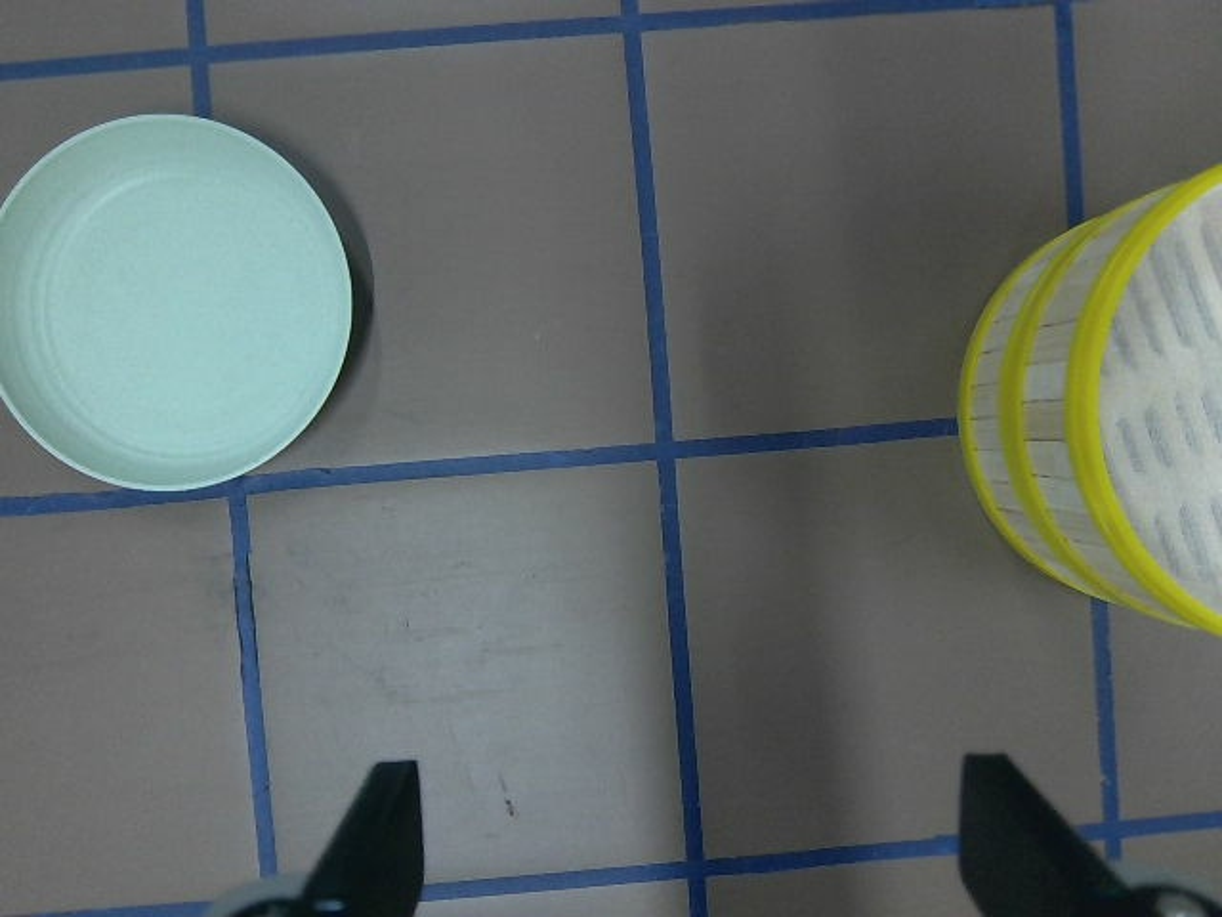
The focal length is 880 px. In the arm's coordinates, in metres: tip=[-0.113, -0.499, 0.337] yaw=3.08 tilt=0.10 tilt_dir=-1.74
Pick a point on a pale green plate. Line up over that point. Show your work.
Pale green plate: pixel (176, 295)
Where the gripper would land: (633, 556)
Error right in the image ≈ -0.251 m
Error up in the image ≈ 0.149 m
Image right, in the arm's axes = (cos(yaw), sin(yaw)) = (cos(3.08), sin(3.08)) = (-0.998, 0.062)
Image up, in the arm's axes = (-sin(yaw), cos(yaw)) = (-0.062, -0.998)
Move = error right × image right + error up × image up = -0.251 × (-0.998, 0.062) + 0.149 × (-0.062, -0.998) = (0.241, -0.164) m
New position = tip + move = (-0.113, -0.499) + (0.241, -0.164) = (0.128, -0.663) m
Distance to move = √(0.241² + (-0.164)²) = 0.292 m
Lined up before moving (within 0.02 m)? 0.292 ≥ 0.02, so no
